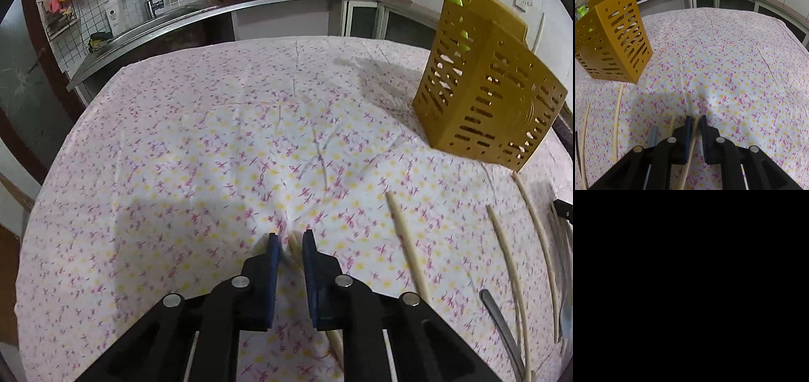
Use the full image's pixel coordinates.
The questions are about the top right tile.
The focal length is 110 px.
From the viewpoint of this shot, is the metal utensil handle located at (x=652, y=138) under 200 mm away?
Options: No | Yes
Yes
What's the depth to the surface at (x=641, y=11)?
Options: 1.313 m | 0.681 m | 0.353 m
0.681 m
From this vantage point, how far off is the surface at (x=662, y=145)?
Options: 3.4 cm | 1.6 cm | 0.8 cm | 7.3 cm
7.3 cm
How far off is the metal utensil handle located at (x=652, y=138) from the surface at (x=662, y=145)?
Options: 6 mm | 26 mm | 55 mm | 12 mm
55 mm
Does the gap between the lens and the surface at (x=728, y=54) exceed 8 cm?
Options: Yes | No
Yes
